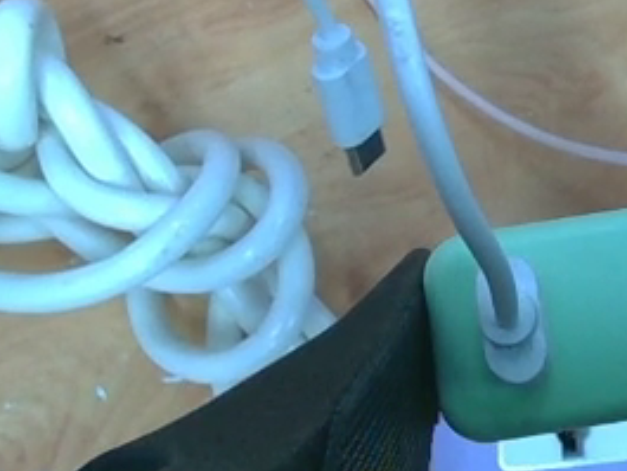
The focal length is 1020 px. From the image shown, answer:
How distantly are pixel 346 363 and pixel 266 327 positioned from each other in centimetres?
10.6

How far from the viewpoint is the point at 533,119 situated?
0.821 ft

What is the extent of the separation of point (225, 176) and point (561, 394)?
94 millimetres

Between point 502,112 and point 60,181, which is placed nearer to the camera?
point 60,181

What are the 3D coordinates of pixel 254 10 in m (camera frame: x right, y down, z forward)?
(-0.013, -0.051, 0.243)

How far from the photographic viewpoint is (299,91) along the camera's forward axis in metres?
0.243

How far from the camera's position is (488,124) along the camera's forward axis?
0.249 metres

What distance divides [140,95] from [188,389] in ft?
0.211

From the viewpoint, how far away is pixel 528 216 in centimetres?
24.9

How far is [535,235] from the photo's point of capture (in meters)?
0.122

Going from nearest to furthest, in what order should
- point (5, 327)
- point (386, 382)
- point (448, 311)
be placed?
1. point (386, 382)
2. point (448, 311)
3. point (5, 327)

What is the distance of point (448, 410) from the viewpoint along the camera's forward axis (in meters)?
0.124

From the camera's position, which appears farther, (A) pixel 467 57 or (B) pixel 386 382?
(A) pixel 467 57

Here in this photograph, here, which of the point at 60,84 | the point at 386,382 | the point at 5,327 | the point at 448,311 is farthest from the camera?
the point at 5,327

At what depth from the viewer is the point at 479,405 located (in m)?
0.122

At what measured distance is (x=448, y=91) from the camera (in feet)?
0.813

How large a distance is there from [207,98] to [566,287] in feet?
0.449

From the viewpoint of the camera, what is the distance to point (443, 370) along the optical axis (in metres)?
0.124

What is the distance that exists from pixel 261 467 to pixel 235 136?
0.548 ft

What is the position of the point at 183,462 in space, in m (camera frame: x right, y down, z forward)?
(-0.009, 0.017, 0.082)

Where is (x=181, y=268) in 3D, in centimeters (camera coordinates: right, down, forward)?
(-2.3, 0.6, 20.4)

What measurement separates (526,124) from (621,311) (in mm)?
133

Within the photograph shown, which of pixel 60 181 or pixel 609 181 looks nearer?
pixel 60 181
